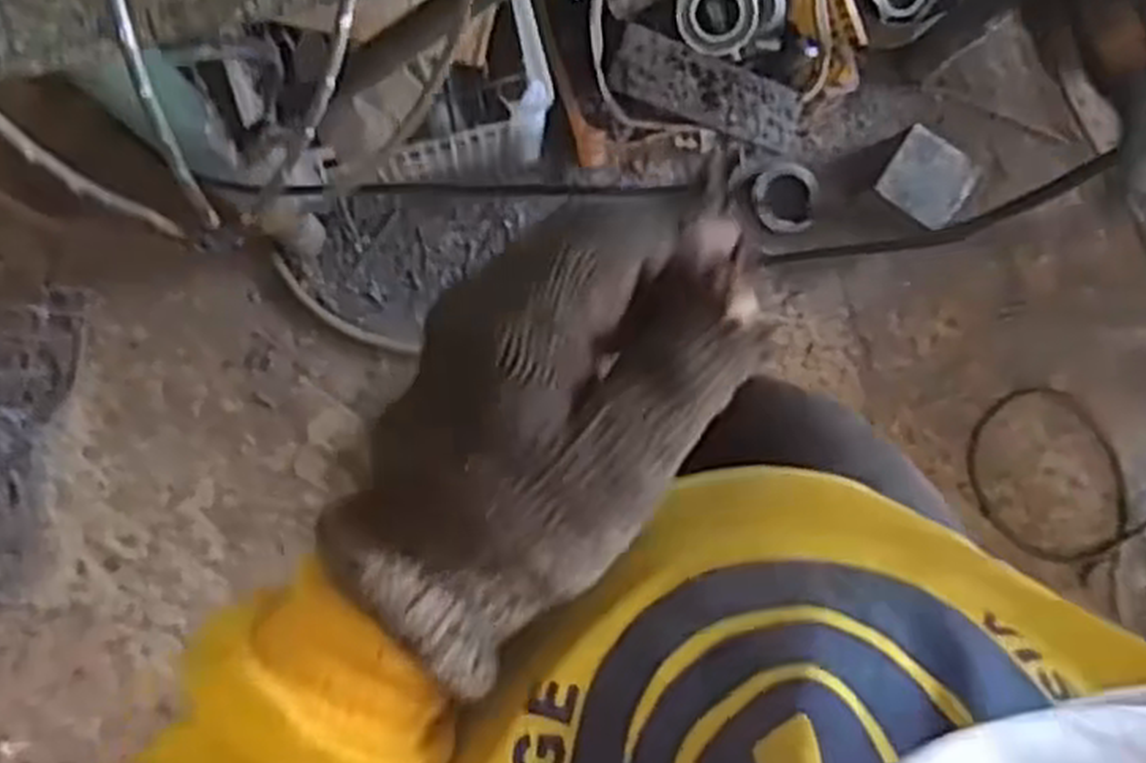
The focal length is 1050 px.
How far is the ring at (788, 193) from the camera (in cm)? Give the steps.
Edges: (783, 161), (783, 235)
Actual size ≈ 9.1 cm
Apparent size = 235 - 161 = 74 px
Depth = focal length * actual size / apparent size = 1050 * 9.1 / 74 = 129.1 cm
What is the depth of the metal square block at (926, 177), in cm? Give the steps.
Edges: (891, 156), (965, 204)
Actual size ≈ 10.7 cm
Apparent size = sqrt((965 - 891)^2 + (204 - 156)^2) = 88 px
Depth = focal length * actual size / apparent size = 1050 * 10.7 / 88 = 127.7 cm
